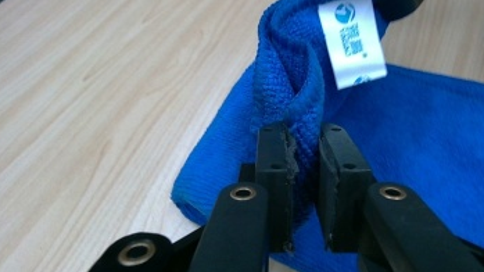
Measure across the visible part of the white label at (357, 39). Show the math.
Real size ≈ 2.2 cm
Endpoints: (326, 47), (378, 34)
Size in pixels = √((378 − 326)² + (47 − 34)²) = 54 px
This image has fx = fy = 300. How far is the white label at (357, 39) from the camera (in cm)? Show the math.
Distance from the camera = focal length × real size / size in pixels = 300 × 2.2 / 54 = 12.2 cm
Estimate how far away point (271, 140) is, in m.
0.09
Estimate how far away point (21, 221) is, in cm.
18.0
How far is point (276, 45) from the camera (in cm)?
11.1
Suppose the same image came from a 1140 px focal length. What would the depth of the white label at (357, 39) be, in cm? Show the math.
Distance from the camera = focal length × real size / size in pixels = 1140 × 2.2 / 54 = 46.4 cm
